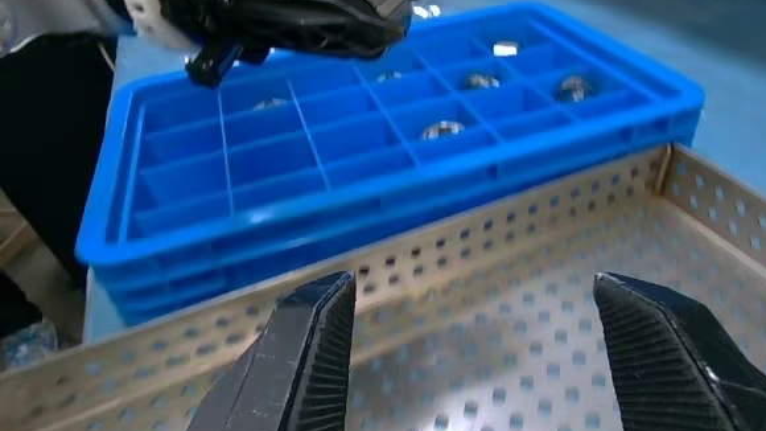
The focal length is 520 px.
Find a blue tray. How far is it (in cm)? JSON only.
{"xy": [395, 224], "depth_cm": 27.6}
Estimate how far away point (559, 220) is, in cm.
30.7
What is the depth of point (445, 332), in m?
0.263
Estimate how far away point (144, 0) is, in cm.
22.2
